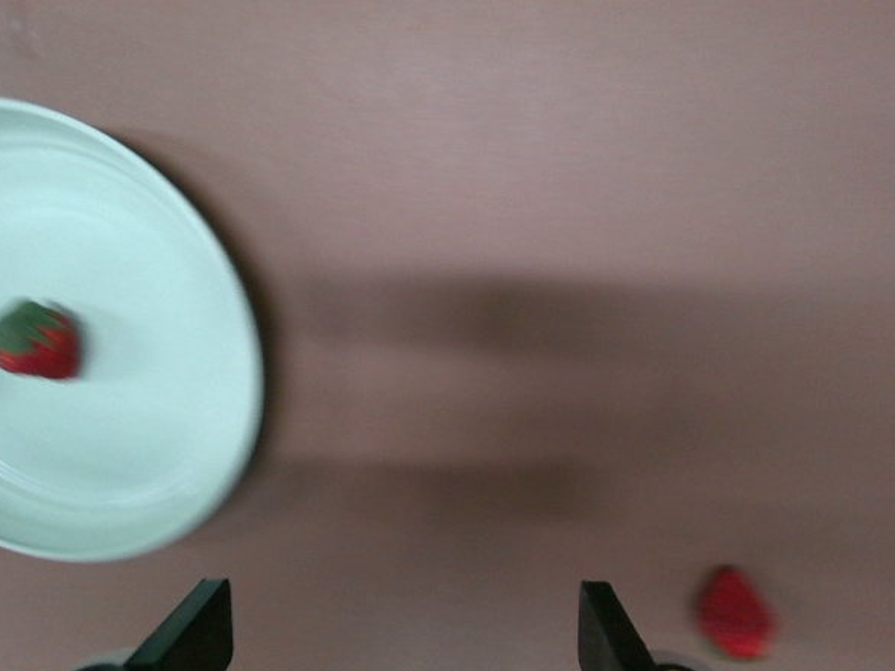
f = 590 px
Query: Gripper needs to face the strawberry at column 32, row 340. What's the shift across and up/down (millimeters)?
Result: 160 mm left, 68 mm up.
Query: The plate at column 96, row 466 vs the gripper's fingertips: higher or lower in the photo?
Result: Higher.
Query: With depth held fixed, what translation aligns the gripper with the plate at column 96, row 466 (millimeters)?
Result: 157 mm left, 6 mm up.
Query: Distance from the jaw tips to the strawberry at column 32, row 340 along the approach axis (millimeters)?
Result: 83 mm.
